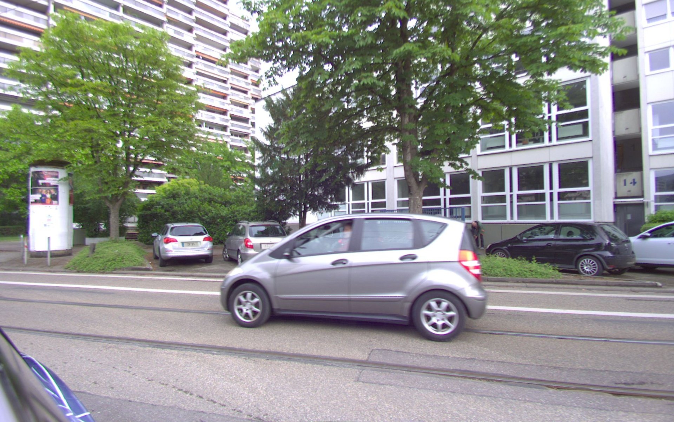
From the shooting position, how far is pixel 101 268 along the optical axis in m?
11.5

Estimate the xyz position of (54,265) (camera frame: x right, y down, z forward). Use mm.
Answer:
(-10219, 1995, 12925)

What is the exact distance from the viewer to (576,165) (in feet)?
63.6

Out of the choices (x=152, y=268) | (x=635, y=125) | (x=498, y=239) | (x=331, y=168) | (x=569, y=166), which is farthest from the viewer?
(x=635, y=125)

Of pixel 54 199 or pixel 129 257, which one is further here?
pixel 54 199

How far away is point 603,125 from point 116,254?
2207 centimetres

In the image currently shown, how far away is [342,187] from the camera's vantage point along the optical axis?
17.0m

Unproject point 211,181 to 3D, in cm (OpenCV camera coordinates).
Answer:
(-1378, -311, 4020)

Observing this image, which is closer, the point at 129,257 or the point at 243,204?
the point at 129,257

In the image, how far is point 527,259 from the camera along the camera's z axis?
157 inches

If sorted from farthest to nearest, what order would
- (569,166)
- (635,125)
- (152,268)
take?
(635,125) > (569,166) > (152,268)

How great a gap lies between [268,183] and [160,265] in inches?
257

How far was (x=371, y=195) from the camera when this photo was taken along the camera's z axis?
24525 mm

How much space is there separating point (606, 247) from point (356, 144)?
31.3 ft

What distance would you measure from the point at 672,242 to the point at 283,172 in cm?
1293

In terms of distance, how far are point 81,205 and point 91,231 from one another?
5.44 ft

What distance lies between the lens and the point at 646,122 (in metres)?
20.1

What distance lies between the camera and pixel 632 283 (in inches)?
297

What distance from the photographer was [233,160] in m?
52.5

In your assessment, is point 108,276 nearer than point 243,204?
Yes

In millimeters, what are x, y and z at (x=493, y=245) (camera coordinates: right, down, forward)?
(1902, 404, 4128)

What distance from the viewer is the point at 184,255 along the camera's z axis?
11.7 metres

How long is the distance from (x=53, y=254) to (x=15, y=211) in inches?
974
